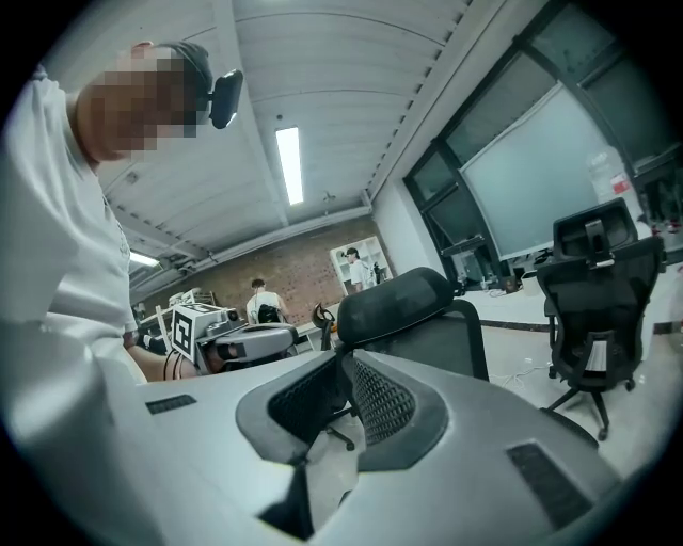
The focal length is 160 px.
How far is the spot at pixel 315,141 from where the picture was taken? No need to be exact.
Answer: 1.6 m.
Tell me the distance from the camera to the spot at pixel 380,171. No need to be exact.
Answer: 2.6 m.
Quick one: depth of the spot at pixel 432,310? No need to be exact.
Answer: 0.4 m.
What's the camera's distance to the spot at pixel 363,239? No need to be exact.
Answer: 3.5 m.
